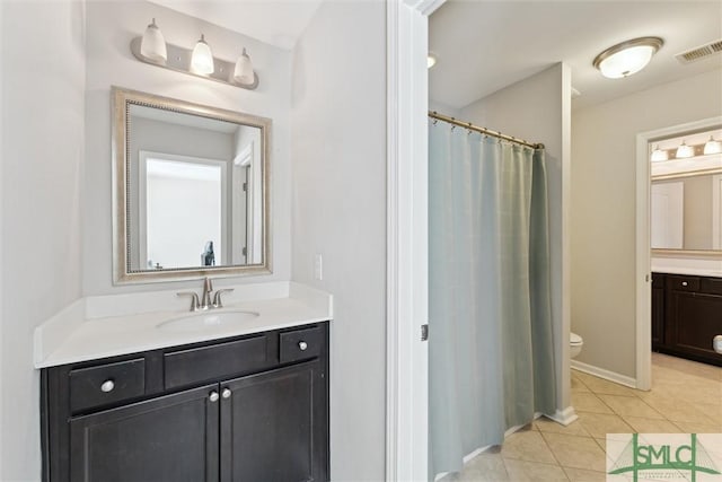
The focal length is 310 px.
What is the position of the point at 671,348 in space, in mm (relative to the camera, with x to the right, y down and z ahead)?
(3156, 1088, 3098)

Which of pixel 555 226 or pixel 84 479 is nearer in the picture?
pixel 84 479

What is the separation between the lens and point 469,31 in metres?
1.82

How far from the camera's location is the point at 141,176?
1.54 metres

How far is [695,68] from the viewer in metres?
2.20

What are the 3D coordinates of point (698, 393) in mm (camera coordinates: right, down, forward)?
(2650, 1194, 2393)

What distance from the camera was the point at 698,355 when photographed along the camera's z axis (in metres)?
2.93

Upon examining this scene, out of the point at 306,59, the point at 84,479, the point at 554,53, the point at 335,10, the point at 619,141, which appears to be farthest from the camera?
the point at 619,141

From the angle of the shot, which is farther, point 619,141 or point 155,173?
point 619,141

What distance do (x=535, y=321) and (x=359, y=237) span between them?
1658 millimetres

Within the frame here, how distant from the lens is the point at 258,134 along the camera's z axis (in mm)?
1853

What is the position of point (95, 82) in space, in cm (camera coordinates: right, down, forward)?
(-124, -74, 142)

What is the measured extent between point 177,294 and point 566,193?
8.28 feet

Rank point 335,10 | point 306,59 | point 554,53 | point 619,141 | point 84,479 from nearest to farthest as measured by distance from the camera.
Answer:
point 84,479 → point 335,10 → point 306,59 → point 554,53 → point 619,141

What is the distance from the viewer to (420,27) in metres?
1.06

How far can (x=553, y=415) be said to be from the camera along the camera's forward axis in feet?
6.79

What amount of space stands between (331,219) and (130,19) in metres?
1.41

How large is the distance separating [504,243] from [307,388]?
1420 millimetres

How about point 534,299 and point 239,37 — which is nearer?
point 239,37

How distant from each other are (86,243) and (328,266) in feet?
3.67

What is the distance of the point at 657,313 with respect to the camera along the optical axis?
126 inches

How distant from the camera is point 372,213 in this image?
1.16m

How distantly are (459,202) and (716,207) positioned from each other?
361 centimetres
